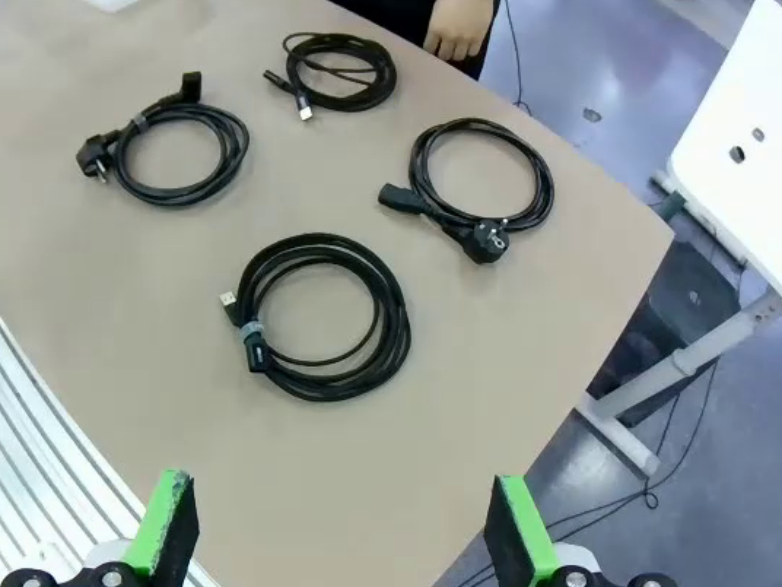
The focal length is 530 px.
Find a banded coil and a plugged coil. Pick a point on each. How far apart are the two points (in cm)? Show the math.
Banded coil: pixel (321, 316), depth ≈ 47.9 cm
Plugged coil: pixel (483, 184), depth ≈ 53.5 cm
Offset across the image ≈ 22.6 cm
Depth offset = 53.5 - 47.9 = 5.6 cm
Total distance = sqrt(offset across the image^2 + depth offset^2) = sqrt(22.6^2 + 5.6^2) = 23.3 cm
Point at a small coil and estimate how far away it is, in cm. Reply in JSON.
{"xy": [331, 70], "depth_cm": 58.9}
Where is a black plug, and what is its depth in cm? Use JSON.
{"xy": [94, 155], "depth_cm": 51.4}
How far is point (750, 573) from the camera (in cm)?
112.4
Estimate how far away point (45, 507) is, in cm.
54.6
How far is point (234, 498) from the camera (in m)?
0.418
